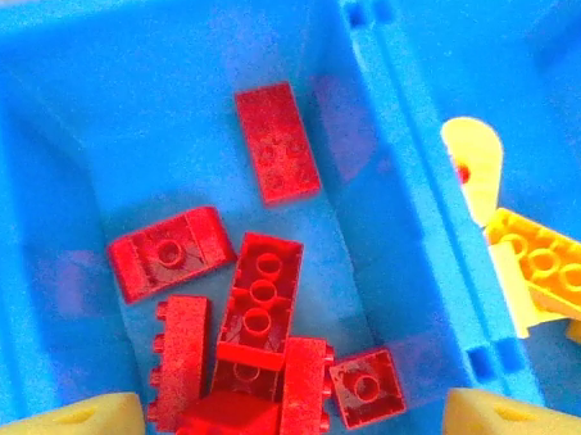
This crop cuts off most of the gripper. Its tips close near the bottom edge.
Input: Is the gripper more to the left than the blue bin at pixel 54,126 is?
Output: No
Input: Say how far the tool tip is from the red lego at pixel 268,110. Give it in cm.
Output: 20.7 cm
